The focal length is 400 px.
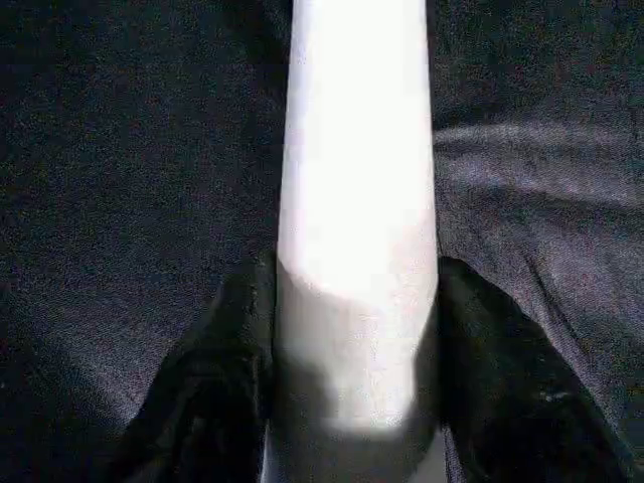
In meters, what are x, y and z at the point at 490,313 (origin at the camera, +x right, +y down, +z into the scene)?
(0.033, 0.014, 0.077)

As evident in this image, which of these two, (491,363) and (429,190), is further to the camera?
(429,190)

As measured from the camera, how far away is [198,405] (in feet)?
0.204

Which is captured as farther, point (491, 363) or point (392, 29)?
point (392, 29)

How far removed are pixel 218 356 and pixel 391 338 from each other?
0.117 feet

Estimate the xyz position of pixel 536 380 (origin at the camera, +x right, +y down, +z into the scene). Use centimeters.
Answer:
(3.4, 2.2, 6.2)

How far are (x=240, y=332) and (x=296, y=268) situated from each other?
2.4 centimetres

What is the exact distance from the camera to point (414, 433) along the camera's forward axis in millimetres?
80

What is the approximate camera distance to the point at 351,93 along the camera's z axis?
96 mm

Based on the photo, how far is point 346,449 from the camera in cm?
7.8

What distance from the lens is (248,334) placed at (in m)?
0.073

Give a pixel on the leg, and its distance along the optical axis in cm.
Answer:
(356,202), 8.9 cm

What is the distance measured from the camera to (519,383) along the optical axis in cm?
6.3

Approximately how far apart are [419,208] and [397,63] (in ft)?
0.125

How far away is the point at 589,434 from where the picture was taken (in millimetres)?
55

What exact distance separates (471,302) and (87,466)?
0.135 metres

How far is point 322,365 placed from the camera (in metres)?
0.082
